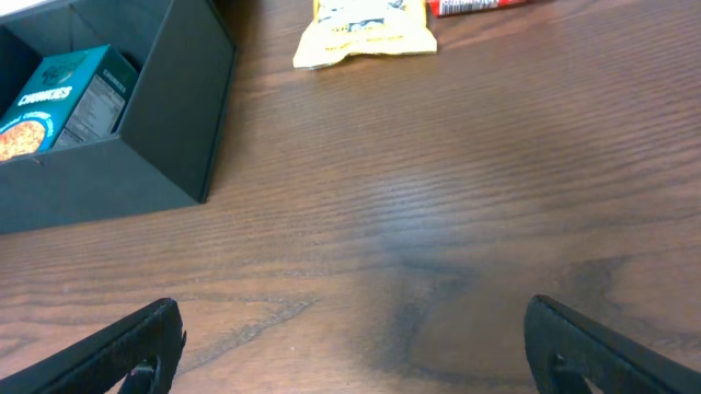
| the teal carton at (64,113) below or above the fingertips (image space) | above |
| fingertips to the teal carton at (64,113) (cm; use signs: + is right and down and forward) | -23, -1, +21 |
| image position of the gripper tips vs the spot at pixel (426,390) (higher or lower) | higher |
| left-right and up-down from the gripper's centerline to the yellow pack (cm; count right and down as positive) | +1, -8 |
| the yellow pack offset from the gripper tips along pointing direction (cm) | 23 |
